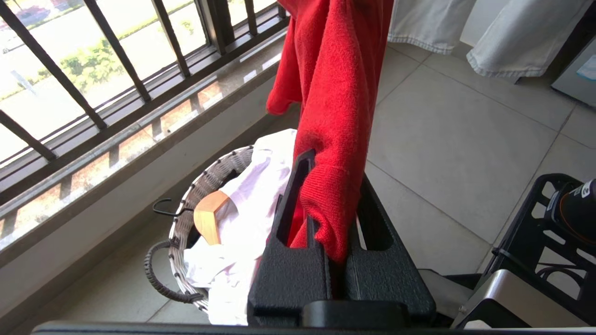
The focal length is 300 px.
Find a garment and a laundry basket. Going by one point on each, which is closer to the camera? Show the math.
Garment: pixel (222, 264), depth ≈ 58.6 cm
Laundry basket: pixel (228, 166), depth ≈ 71.3 cm
Comparison: 58.6 < 71.3
Closer: garment
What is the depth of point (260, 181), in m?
0.66
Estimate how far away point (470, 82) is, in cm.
130.5
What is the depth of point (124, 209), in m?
0.85
